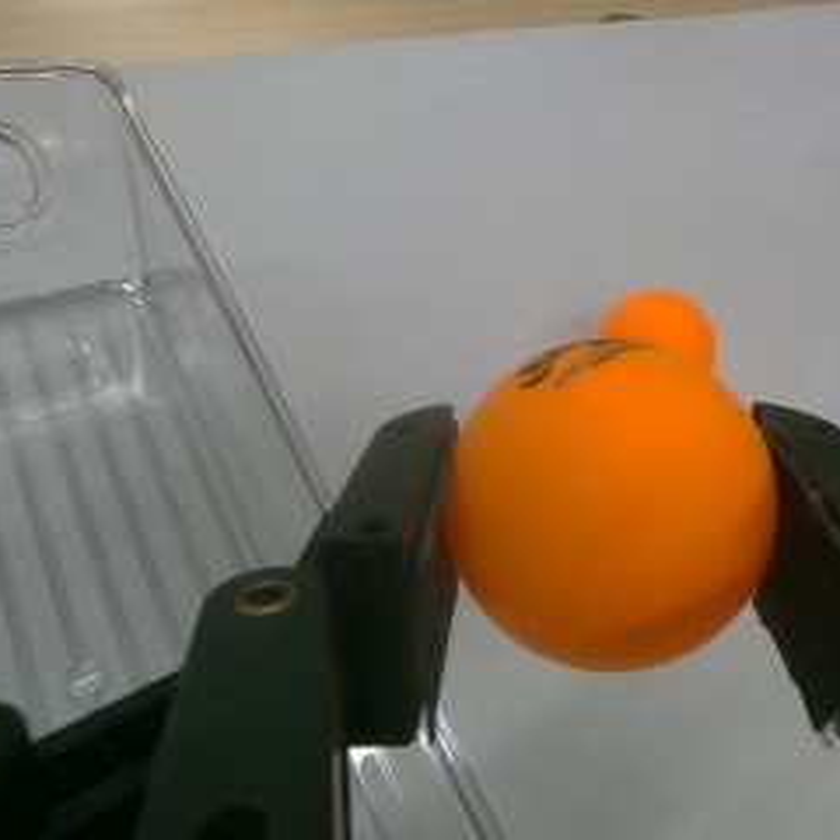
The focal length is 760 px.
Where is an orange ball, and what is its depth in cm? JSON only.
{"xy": [610, 526], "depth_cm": 7.2}
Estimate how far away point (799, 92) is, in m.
0.436
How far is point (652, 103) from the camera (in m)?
0.388
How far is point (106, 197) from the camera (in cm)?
21.7
